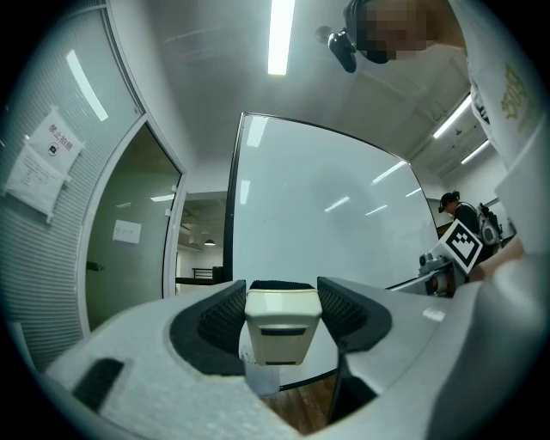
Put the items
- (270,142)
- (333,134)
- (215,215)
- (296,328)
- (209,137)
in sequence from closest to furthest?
1. (296,328)
2. (270,142)
3. (333,134)
4. (209,137)
5. (215,215)

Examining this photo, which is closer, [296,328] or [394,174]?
[296,328]

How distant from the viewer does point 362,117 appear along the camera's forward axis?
1.702m

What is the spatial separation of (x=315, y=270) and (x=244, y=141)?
1.416 feet

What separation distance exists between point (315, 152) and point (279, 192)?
23.2cm

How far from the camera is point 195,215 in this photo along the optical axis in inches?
156.28

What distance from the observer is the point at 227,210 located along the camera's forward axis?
29.0 cm

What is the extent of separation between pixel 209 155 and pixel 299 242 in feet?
7.171

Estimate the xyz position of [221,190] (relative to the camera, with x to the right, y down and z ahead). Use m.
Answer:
(-0.762, -0.389, 1.660)

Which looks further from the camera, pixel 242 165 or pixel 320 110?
pixel 320 110

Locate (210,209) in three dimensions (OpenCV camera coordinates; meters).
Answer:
(-2.292, -0.330, 4.123)

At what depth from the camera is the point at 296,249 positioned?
0.295m

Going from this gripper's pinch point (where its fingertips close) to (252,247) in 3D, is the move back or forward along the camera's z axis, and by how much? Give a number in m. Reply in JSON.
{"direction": "forward", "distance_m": 0.166}

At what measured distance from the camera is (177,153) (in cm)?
130.8

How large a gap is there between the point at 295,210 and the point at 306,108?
2.297 meters

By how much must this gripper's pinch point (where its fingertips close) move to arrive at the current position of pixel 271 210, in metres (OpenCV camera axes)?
(-0.021, -0.075, 0.207)

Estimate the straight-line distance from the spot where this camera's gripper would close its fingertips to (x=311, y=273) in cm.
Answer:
20.2

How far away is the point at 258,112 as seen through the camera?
5.702ft

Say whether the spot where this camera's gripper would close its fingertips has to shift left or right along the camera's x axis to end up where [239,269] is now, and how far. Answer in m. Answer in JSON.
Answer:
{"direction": "left", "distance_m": 0.087}

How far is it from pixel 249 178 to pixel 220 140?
88.48 inches

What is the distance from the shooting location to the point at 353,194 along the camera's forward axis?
1.308 ft

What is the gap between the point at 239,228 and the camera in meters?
0.284

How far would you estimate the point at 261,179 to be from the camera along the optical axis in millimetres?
341

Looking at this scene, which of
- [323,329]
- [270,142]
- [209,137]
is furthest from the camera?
[209,137]

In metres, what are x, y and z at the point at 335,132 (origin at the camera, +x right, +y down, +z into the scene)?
(0.276, -0.410, 0.519)

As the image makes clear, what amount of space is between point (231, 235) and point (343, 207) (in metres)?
0.323

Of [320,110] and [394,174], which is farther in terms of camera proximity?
[320,110]
